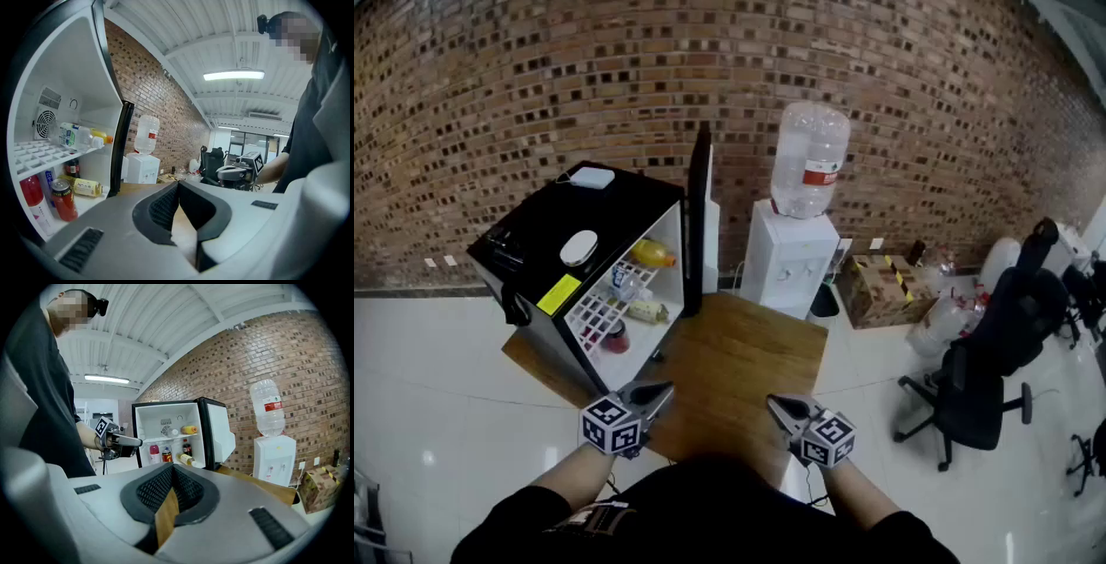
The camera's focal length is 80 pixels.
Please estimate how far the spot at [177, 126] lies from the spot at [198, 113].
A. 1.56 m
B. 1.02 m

A. 1.56 m

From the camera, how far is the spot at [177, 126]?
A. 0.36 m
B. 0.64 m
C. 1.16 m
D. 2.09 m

D. 2.09 m

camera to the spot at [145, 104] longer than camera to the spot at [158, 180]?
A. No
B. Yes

A. No

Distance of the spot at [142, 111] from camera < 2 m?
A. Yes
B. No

A. Yes

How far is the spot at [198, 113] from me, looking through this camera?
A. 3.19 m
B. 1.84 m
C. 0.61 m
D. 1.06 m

A. 3.19 m

